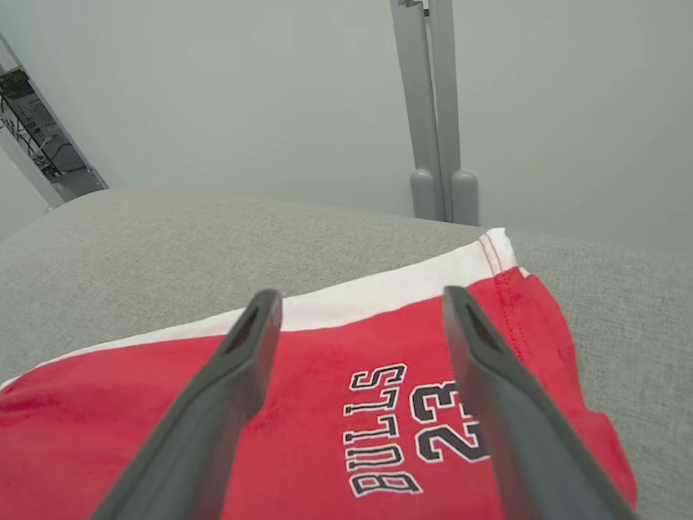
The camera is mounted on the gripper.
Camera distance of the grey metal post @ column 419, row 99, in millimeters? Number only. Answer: 578
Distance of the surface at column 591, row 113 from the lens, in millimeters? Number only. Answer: 483
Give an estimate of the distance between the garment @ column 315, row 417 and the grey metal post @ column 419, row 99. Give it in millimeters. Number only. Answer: 505
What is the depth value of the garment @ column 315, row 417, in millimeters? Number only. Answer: 192
